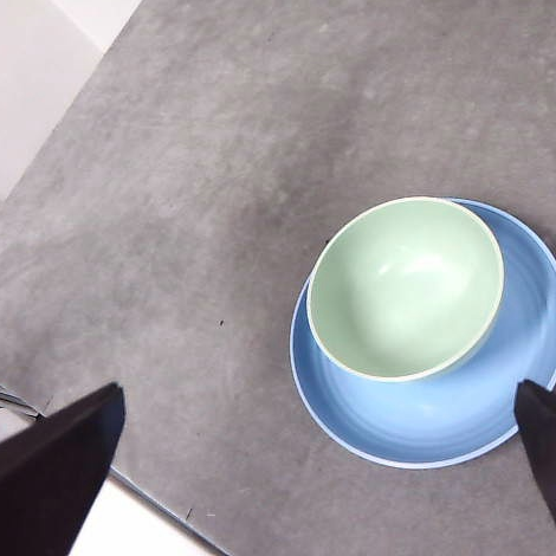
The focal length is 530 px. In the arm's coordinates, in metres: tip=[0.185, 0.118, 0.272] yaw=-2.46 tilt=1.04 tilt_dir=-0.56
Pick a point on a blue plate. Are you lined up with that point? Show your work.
Blue plate: pixel (440, 403)
Spot straight below the gripper: (530, 536)
Offset right in the picture ≈ -0.040 m
Offset up in the picture ≈ 0.081 m
Picture right, in the arm's axes = (cos(yaw), sin(yaw)) = (cos(-2.46), sin(-2.46)) = (-0.777, -0.630)
Picture up, in the arm's axes = (-sin(yaw), cos(yaw)) = (0.630, -0.777)
Move = offset right · picture right + offset up · picture up = -0.040 · (-0.777, -0.630) + 0.081 · (0.630, -0.777) = (0.082, -0.038) m
Target = tip + move = (0.185, 0.118) + (0.082, -0.038) = (0.267, 0.080) m
Length of the move = √(0.082² + (-0.038)²) = 0.090 m
Lined up (within 0.02 m)? 0.090 ≥ 0.02, so no
